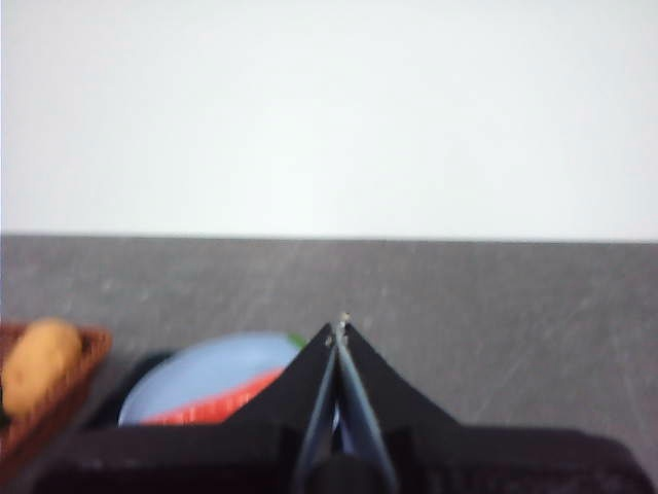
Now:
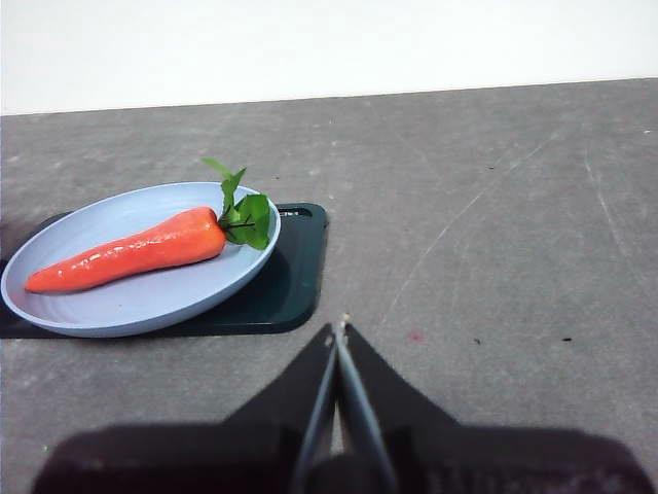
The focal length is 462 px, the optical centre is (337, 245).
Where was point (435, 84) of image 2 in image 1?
[473, 235]
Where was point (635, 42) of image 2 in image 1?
out of view
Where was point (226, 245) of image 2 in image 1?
hidden
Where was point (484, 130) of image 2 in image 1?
[519, 290]
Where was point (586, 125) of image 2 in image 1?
[613, 293]
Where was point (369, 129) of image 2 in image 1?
[415, 278]
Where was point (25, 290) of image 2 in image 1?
hidden
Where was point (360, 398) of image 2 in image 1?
on the gripper
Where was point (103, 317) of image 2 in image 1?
hidden
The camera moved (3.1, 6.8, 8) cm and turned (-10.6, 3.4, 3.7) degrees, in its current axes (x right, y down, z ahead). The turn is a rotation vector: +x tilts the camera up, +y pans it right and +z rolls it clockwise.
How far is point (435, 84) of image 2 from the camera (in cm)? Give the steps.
Same point in image 1: (473, 235)
Lens distortion: small
With the camera's turn undone = (473, 235) rotated by (10.6, -3.4, -3.7) degrees = (443, 141)
Parallax in y = 141 - 84 = 57 px
Pixels from centre = 141 - 245 = -104 px
Depth = (focal length · move down - pixels from centre · move ahead) / parallax = (462 · 6.8 - (-104) · 8) / 57 = (3141.6 - (-832)) / 57 = 3973.6 / 57 = 69.7 cm
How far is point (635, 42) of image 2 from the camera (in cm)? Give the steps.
Same point in image 1: out of view, so can't triangulate
Depth ≈ 65.7 cm
